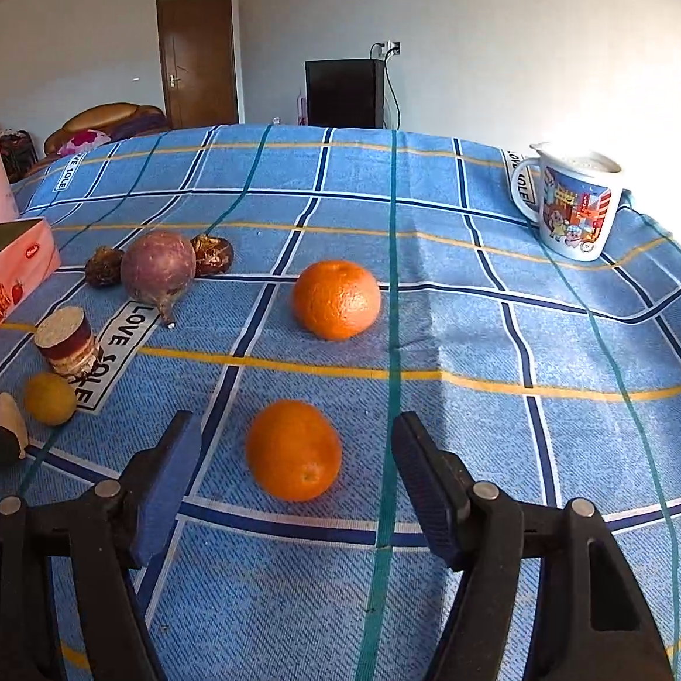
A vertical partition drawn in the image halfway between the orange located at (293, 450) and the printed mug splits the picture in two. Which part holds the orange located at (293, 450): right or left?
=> left
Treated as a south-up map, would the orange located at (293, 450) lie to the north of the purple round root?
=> yes
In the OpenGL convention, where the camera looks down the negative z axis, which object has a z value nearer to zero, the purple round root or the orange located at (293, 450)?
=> the orange
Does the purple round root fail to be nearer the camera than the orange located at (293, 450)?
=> yes
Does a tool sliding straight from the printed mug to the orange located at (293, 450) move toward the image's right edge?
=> no
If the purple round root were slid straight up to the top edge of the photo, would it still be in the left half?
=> yes
